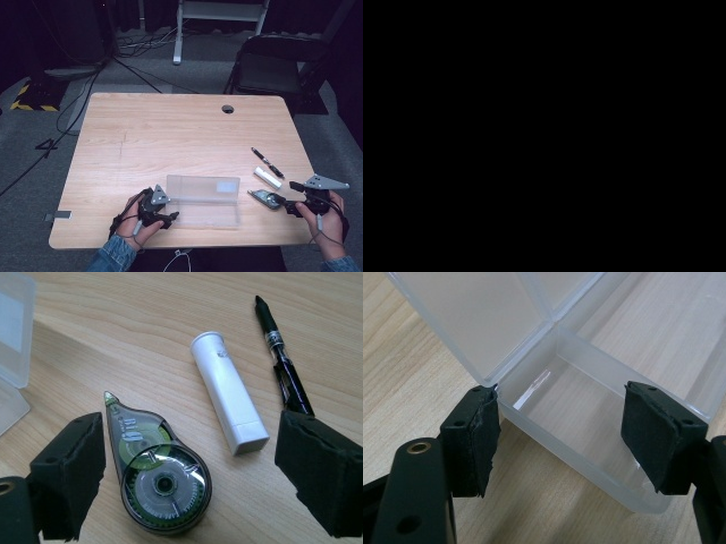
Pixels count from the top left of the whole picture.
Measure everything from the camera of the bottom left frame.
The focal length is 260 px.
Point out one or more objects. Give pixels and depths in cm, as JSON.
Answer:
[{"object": "roller", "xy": [160, 473], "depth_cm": 14.0}]

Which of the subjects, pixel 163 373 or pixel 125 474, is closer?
pixel 125 474

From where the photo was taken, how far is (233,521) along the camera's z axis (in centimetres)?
13.9

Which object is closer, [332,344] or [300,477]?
[300,477]

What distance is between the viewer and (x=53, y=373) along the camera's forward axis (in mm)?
199

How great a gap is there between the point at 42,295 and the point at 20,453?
188 mm

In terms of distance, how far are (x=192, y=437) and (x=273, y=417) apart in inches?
2.27

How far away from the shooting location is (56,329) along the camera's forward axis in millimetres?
231

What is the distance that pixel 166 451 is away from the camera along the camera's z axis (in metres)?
0.146

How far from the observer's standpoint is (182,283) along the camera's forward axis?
273 mm

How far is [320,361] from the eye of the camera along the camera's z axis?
20.8 centimetres

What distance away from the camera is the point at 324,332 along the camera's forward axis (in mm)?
227

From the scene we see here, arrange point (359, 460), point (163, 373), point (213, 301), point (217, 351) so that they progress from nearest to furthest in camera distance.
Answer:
point (359, 460)
point (217, 351)
point (163, 373)
point (213, 301)

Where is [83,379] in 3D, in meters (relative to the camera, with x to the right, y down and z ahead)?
(-0.077, -0.022, 0.196)

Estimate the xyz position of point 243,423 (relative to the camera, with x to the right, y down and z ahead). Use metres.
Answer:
(0.036, 0.009, 0.150)

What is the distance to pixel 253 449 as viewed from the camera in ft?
0.511

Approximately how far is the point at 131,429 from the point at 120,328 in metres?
0.118

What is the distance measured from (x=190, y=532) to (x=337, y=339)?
7.77 inches
